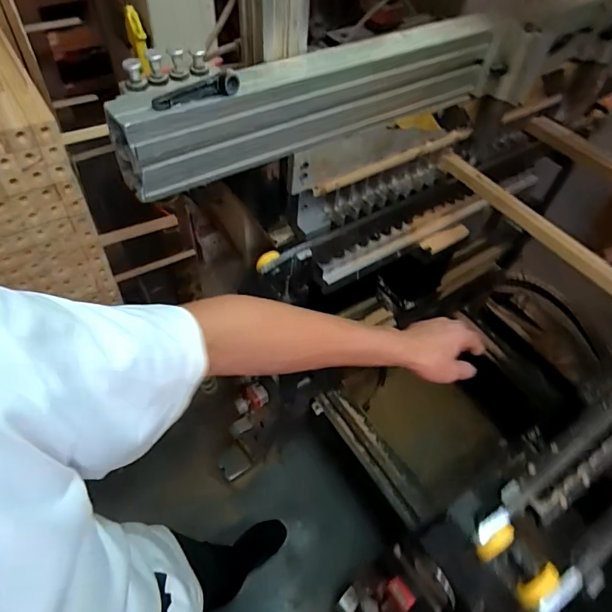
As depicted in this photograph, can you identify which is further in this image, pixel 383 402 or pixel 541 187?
pixel 383 402

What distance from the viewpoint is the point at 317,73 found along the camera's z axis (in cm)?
56.5

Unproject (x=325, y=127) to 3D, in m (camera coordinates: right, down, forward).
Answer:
(0.028, -0.259, 0.637)

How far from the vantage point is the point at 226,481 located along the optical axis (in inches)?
57.01

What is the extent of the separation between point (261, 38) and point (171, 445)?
1281 millimetres

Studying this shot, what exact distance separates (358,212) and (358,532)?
1065 millimetres

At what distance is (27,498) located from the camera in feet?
0.680

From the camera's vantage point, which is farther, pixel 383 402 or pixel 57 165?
pixel 383 402

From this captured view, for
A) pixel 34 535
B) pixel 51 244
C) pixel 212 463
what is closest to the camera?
pixel 34 535

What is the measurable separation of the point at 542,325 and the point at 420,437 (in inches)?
29.51

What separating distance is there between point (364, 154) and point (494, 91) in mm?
264

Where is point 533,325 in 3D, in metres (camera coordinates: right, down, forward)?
(1.002, 0.087, 1.932)

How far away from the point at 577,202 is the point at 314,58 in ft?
5.140

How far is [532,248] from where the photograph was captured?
178.2 cm

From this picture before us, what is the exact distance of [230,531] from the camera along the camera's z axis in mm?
1346

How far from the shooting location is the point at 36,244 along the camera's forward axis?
0.586 metres

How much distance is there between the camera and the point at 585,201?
1725 millimetres

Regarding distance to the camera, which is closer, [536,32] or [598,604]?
[536,32]

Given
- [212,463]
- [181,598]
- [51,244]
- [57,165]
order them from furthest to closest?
[212,463]
[51,244]
[57,165]
[181,598]

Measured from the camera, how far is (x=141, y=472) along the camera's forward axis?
1.421 metres

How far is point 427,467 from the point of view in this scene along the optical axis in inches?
67.62

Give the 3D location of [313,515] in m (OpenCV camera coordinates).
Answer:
(0.023, 0.677, 1.420)

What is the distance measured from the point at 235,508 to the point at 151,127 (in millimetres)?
1250
